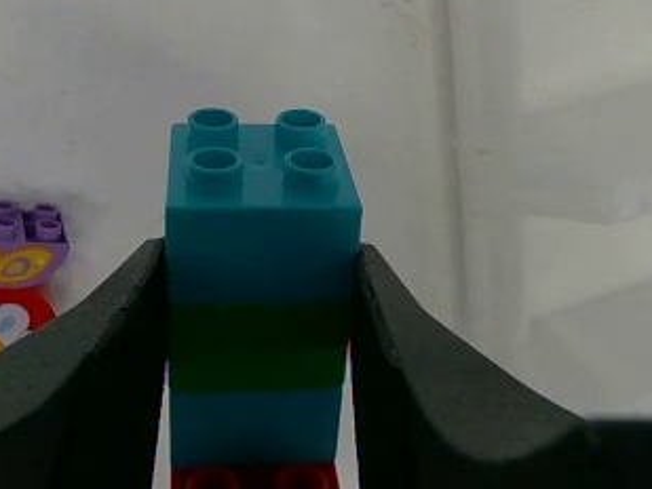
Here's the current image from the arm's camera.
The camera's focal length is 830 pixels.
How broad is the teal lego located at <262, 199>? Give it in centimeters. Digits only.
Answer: 3.1
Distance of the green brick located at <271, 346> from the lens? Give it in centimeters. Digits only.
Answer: 14.2
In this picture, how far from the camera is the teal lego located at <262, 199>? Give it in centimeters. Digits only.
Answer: 13.3
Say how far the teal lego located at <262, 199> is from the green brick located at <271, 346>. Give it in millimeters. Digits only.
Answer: 28
